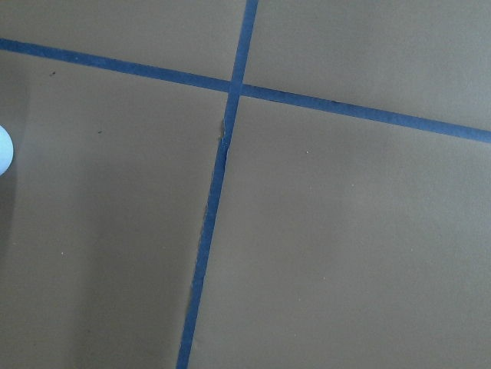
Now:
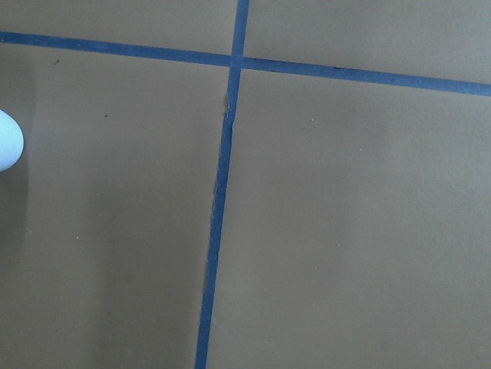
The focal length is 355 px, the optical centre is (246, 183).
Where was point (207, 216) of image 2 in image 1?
[195, 240]
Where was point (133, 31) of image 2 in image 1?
[133, 49]
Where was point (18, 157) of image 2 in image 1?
[6, 168]
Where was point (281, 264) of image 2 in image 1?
[265, 294]
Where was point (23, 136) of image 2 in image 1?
[13, 147]
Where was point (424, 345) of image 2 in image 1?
out of view
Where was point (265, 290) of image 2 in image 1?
[247, 319]
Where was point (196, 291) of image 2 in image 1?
[178, 315]
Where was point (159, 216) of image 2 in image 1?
[147, 237]
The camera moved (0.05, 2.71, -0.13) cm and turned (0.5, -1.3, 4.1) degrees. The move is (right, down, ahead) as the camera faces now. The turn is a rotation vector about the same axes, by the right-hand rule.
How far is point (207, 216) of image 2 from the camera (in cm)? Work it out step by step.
Match in image 1: (195, 240)
Lens distortion: small
Corrected for the turn = (195, 240) rotated by (-0.5, 1.3, -4.1) degrees = (207, 246)
Disparity in y = 246 − 216 = 30 px
Pixels from centre = 246 − 183 = 63 px
Depth = (focal length × move down − pixels from centre × move ahead) / disparity = (355 × 2.71 − 63 × (-0.13)) / 30 = (962.05 − (-8.19)) / 30 = 970.24 / 30 = 32.3 cm
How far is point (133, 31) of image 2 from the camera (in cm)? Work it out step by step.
Match in image 1: (133, 49)
Lens distortion: small
Corrected for the turn = (133, 49) rotated by (-0.5, 1.3, -4.1) degrees = (133, 62)
Disparity in y = 62 − 31 = 31 px
Pixels from centre = 62 − 183 = -121 px
Depth = (focal length × move down − pixels from centre × move ahead) / disparity = (355 × 2.71 − (-121) × (-0.13)) / 31 = (962.05 − 15.73) / 31 = 946.32 / 31 = 30.5 cm
